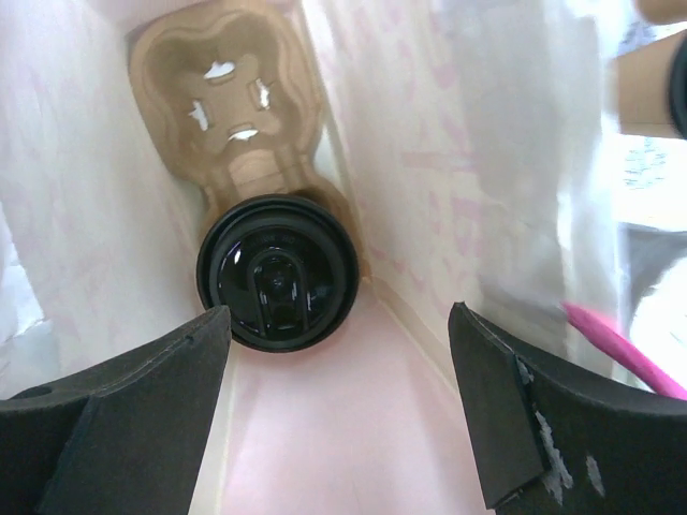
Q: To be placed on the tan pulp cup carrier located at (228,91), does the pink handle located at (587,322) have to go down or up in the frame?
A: up
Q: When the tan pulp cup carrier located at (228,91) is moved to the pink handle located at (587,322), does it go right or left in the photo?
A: right
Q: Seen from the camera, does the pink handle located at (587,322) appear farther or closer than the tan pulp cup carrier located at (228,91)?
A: closer
